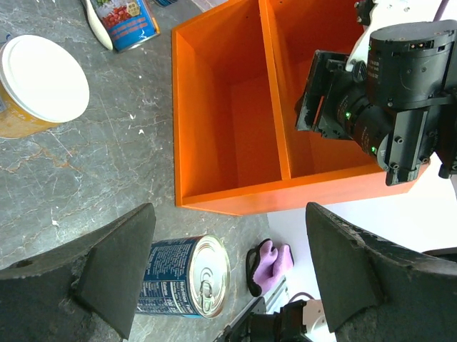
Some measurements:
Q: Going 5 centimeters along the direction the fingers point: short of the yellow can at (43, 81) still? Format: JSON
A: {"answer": true}
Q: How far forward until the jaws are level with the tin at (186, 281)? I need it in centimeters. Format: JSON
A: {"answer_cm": 0.6}
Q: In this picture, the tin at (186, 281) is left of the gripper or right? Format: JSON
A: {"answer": "left"}
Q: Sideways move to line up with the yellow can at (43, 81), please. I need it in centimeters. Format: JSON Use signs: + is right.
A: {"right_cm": -14.0}
